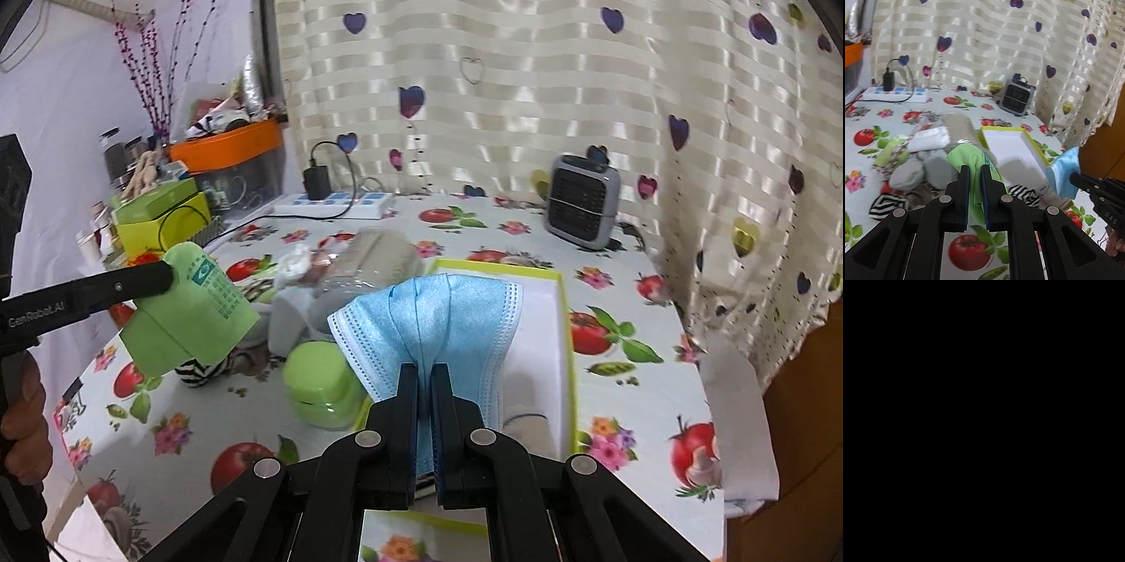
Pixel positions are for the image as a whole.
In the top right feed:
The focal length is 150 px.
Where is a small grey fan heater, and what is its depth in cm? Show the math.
Pixel: (1016, 98)
Endpoints: (1003, 88), (1032, 101)
Size in pixels = √((1032 - 1003)² + (101 - 88)²) = 32 px
Actual size ≈ 12.6 cm
Distance = focal length · actual size / size in pixels = 150 · 12.6 / 32 = 59.1 cm
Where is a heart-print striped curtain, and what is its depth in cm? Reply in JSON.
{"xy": [998, 26], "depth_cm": 51.2}
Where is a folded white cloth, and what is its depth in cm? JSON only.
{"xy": [930, 139], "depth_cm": 26.4}
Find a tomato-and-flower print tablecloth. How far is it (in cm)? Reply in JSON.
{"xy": [859, 160], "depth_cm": 26.1}
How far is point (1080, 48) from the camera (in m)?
0.47
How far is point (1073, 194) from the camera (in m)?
0.18
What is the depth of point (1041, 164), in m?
0.37
